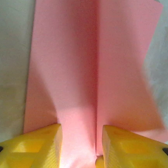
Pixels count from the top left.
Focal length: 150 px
Viewed through the wrist-mounted camera, the paper near <68, 59> is displaced vertically from the gripper's boresight by 45 millimeters up.
In the gripper's forward direction, the gap from the tips to the paper near <68, 59> measures 7 millimeters.
For the fingers to line up with the paper near <68, 59>, the hand should shift 8 millimeters left.
